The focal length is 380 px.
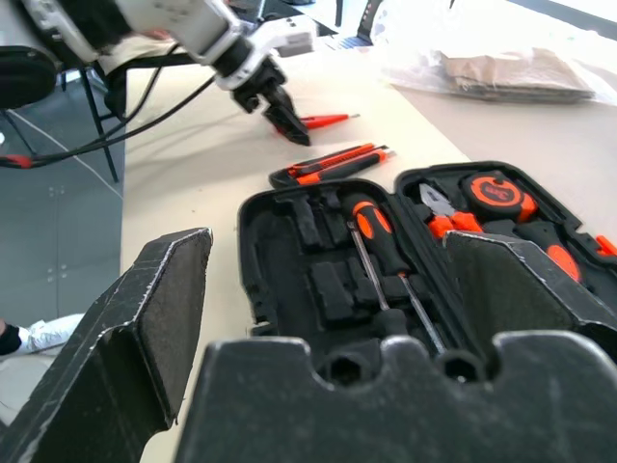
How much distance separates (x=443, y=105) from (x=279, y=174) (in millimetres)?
291

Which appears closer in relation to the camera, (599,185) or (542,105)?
(599,185)

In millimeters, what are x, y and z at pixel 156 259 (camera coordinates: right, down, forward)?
(-28, 6, 70)

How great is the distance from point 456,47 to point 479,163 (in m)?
0.298

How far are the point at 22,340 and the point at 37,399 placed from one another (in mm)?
1203

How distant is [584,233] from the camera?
32.6cm

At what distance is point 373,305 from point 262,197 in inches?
5.56

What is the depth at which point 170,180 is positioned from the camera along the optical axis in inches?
16.22

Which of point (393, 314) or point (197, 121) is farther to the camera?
point (197, 121)

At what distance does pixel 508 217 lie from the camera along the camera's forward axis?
347mm

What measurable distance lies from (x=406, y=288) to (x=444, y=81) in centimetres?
40.1

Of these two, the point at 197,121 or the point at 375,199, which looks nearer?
the point at 375,199

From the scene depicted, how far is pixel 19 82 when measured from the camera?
0.300 metres

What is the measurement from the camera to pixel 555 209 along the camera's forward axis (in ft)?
1.143

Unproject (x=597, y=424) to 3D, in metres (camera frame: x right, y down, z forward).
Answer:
(0.032, 0.022, 0.042)

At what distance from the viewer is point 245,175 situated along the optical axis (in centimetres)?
42.1

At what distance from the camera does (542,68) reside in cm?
56.9

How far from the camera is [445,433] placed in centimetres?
4.0

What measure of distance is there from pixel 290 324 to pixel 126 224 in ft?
0.642

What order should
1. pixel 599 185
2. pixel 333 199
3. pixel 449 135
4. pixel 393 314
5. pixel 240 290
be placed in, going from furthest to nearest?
pixel 449 135 → pixel 599 185 → pixel 333 199 → pixel 240 290 → pixel 393 314

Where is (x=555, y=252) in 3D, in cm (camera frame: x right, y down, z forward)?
(19.8, 1.9, 30.7)

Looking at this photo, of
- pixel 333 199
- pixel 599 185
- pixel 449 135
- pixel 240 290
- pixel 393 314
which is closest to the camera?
pixel 393 314

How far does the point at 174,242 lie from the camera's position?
79mm
